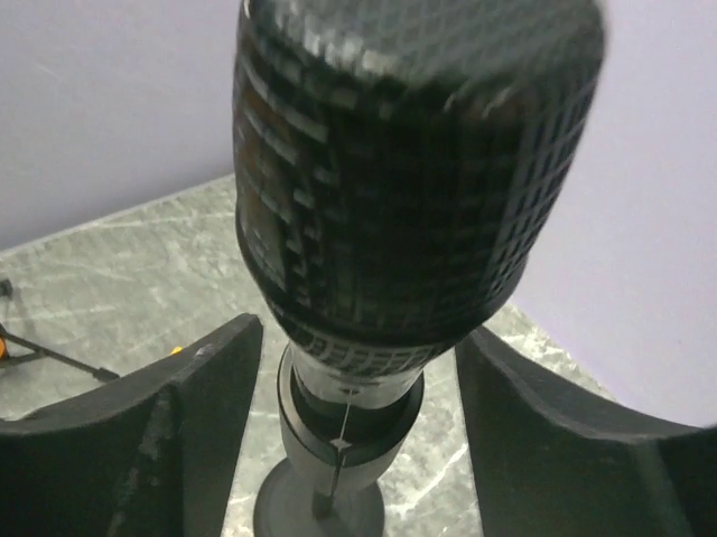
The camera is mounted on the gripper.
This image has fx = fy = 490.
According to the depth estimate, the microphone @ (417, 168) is 5.9 centimetres from the camera.
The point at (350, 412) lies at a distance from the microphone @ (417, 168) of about 9.3 centimetres.
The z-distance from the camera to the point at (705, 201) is 38.2 centimetres.
